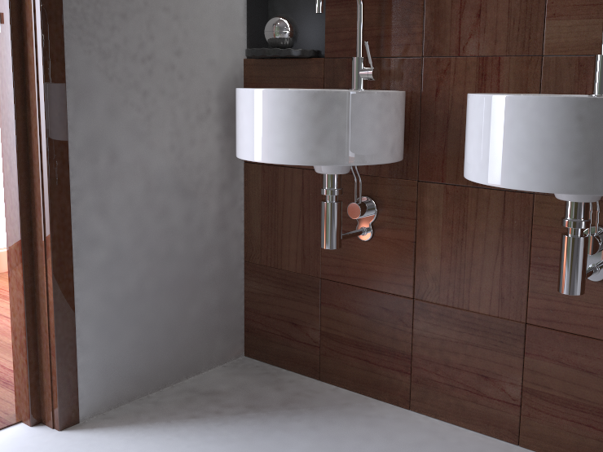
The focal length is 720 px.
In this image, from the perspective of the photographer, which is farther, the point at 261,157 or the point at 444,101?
the point at 444,101

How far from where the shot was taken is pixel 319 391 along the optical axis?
83.3 inches

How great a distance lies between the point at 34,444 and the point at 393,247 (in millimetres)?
1021

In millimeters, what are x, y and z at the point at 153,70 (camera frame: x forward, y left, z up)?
(1952, 397, 419)

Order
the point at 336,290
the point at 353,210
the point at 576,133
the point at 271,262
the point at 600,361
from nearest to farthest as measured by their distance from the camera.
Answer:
the point at 576,133 → the point at 600,361 → the point at 353,210 → the point at 336,290 → the point at 271,262

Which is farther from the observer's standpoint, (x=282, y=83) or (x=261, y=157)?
(x=282, y=83)

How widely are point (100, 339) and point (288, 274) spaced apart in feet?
1.89

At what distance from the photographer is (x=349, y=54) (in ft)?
6.39

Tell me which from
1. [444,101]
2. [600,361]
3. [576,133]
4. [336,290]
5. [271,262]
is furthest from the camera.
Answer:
[271,262]

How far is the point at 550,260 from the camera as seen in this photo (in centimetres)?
167

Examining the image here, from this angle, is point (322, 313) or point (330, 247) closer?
point (330, 247)

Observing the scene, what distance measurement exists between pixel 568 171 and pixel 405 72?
2.39ft

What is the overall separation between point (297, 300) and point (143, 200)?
55cm

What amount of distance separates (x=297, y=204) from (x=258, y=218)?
169 mm

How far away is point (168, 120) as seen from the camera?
2012 millimetres

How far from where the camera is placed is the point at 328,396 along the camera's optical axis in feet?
6.84

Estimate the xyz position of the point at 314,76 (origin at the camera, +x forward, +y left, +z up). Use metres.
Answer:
(2.03, -0.04, 0.42)

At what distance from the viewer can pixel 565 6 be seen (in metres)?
1.56

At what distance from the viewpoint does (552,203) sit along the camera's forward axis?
1642 mm

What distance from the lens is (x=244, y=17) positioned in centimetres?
218

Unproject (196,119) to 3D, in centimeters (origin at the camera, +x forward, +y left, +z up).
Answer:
(209, 30, 31)

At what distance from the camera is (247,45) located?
2.20m

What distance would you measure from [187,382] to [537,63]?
1.33 metres
